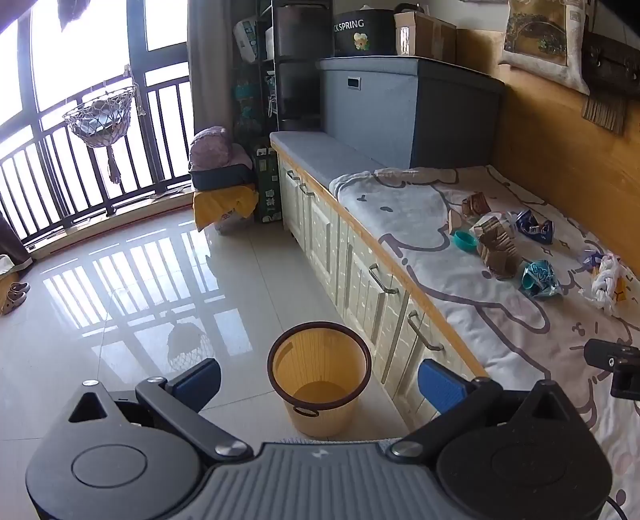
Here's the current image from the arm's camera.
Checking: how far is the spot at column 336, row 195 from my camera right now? Around 71.4 centimetres.
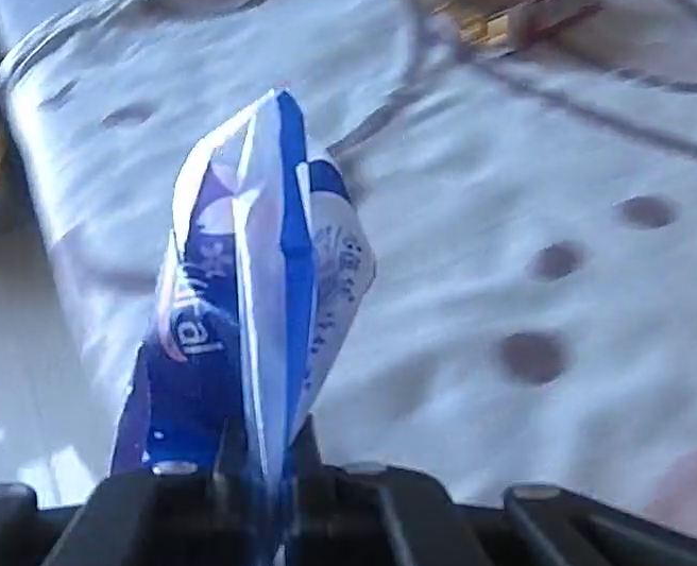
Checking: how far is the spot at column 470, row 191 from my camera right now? Around 29.9 centimetres.
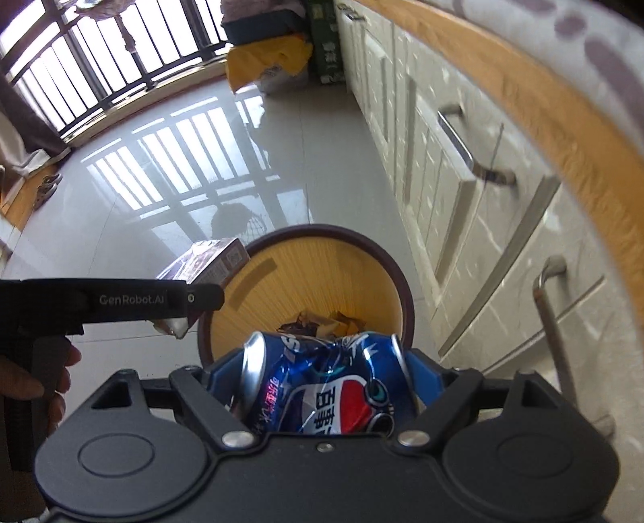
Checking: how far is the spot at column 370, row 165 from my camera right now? Around 80.5 centimetres.
